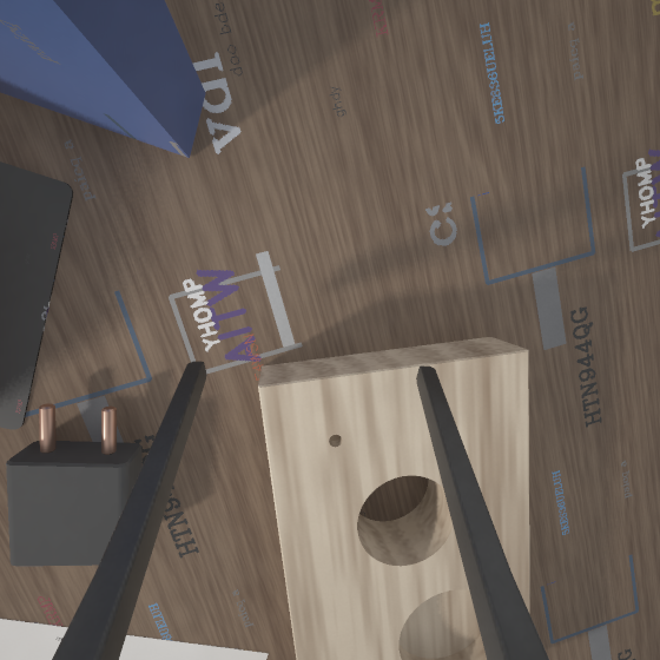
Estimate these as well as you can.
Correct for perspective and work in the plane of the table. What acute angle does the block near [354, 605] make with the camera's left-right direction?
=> ~84°
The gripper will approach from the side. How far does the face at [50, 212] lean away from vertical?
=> ~90°
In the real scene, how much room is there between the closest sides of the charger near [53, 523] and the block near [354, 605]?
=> ~4.6 cm
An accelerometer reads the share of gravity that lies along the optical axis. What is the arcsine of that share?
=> ~78°
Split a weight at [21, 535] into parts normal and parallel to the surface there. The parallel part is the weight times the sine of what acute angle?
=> ~0°
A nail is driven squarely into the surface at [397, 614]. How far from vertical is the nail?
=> ~0°
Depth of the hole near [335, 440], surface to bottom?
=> ~0.4 cm
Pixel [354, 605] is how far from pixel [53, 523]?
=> ~10.4 cm
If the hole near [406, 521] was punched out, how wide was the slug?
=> ~3.4 cm
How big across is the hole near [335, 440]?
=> ~0.4 cm
